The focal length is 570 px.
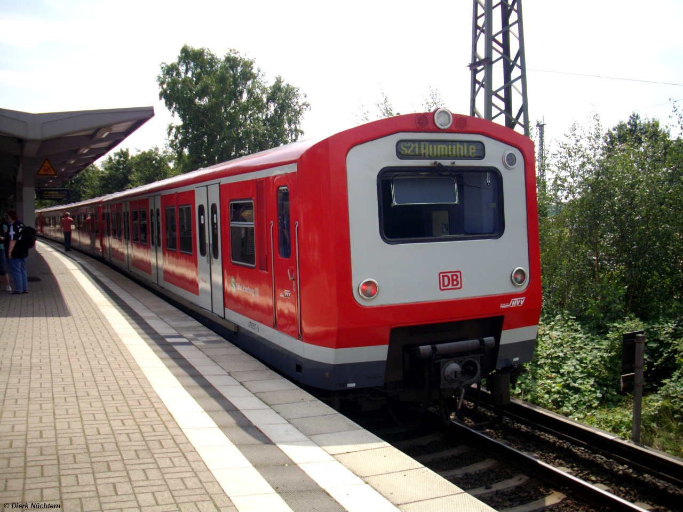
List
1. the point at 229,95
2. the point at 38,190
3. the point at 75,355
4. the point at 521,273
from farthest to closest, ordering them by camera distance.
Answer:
the point at 229,95
the point at 38,190
the point at 75,355
the point at 521,273

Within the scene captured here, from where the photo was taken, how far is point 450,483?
3682mm

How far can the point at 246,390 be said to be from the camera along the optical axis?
18.8 ft

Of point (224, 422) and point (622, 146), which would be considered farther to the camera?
point (622, 146)

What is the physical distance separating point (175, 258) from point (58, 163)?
9.52 m

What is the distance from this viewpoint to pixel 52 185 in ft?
103

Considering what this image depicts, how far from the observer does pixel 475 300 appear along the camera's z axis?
5.44m

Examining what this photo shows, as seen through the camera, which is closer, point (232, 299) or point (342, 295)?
point (342, 295)

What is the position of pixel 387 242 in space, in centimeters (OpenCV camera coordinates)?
(41, -12, 511)

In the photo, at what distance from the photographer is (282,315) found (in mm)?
5855

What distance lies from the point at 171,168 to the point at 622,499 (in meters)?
61.5

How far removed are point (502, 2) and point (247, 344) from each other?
8.52m

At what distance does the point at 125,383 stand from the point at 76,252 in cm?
2497

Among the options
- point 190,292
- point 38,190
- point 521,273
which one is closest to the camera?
point 521,273

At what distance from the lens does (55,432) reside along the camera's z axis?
14.5 feet

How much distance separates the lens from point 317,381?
528cm

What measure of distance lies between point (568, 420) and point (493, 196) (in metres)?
2.39

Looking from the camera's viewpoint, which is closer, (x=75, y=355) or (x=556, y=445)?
(x=556, y=445)

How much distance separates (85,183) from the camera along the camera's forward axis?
69.8 meters

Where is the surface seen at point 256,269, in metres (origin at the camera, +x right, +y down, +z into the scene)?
(-0.98, 0.15, 6.58)

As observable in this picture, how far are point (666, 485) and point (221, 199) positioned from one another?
5.95 metres

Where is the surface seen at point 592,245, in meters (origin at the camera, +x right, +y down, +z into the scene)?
(4.79, -0.21, 10.80)

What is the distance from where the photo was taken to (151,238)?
13.0 m
